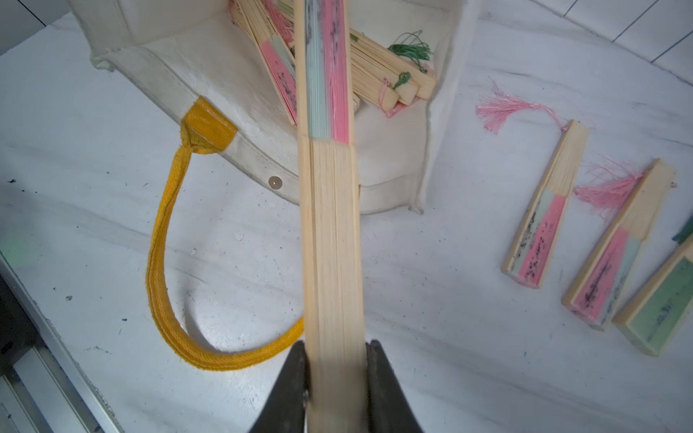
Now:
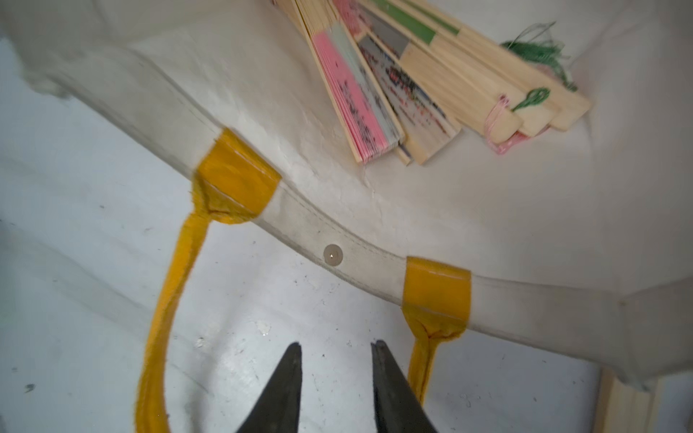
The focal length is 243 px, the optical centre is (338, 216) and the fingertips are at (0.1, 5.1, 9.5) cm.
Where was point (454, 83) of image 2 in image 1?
[355, 72]
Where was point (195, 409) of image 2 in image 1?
[194, 292]
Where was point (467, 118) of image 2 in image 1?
[366, 95]
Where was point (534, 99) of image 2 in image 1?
[403, 79]
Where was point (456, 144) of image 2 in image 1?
[361, 112]
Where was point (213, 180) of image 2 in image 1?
[193, 126]
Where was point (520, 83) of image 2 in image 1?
[395, 70]
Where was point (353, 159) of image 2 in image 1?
[289, 123]
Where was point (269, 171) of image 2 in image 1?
[229, 124]
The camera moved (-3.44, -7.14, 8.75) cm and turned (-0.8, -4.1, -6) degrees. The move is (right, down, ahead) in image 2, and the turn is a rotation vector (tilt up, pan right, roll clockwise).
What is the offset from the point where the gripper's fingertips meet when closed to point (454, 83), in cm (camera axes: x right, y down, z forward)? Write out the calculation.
In image 1: (355, 72)
Lens distortion: small
Corrected for the turn = (355, 72) rotated by (0.8, 4.1, 6) degrees = (388, 69)
Disparity in x = 388 - 454 = -66 px
Pixels from centre = 388 - 338 = 50 px
Depth = (focal length · move right - pixels from centre · move ahead) / disparity = (243 · (-3.44) - 50 · 8.75) / (-66) = (-835.92 - 437.5) / (-66) = -1273.42 / (-66) = 19.3 cm
Right of the camera ≈ 9.2 cm
Down from the camera ≈ -9.9 cm
Offset = (right, down, depth) - fingertips = (9.2, -9.9, 19.3) - (0.1, 5.1, 9.5) = (9.1, -15.0, 9.8) cm
Between the fingers? no
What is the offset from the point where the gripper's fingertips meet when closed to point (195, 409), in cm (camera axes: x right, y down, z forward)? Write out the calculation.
In image 1: (194, 292)
Lens distortion: small
Corrected for the turn = (194, 292) rotated by (0.8, 4.1, 6) degrees = (210, 272)
Disparity in y = 272 - 409 = -137 px
Pixels from centre = 272 - 216 = 56 px
Depth = (focal length · move down - pixels from centre · move ahead) / disparity = (243 · (-7.14) - 56 · 8.75) / (-137) = (-1735.02 - 490) / (-137) = -2225.02 / (-137) = 16.2 cm
Right of the camera ≈ -9.5 cm
Down from the camera ≈ 12.0 cm
Offset = (right, down, depth) - fingertips = (-9.5, 12.0, 16.2) - (0.1, 5.1, 9.5) = (-9.6, 6.9, 6.7) cm
Between the fingers? no
